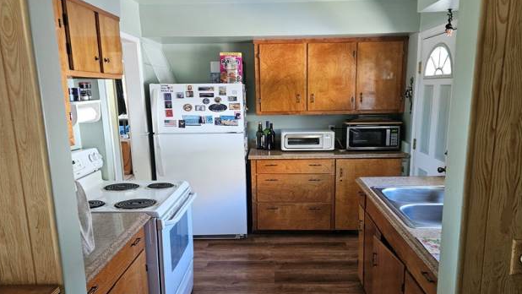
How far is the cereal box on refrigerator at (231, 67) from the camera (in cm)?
382.8
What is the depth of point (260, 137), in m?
4.207
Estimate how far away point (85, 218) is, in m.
1.580
